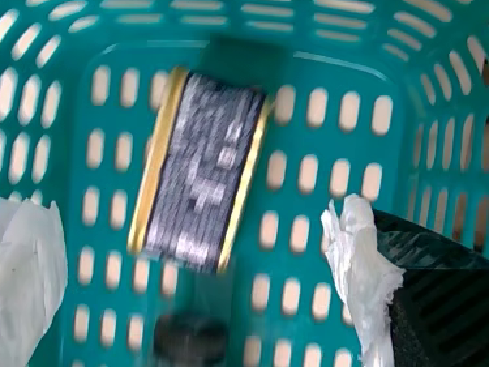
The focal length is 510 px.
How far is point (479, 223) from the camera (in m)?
0.195
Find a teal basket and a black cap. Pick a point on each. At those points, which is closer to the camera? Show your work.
Teal basket: pixel (458, 84), depth: about 21.4 cm
Black cap: pixel (188, 338), depth: about 26.0 cm
Comparison: 21.4 < 26.0
Answer: teal basket
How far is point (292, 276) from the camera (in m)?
0.297
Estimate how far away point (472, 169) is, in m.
0.204
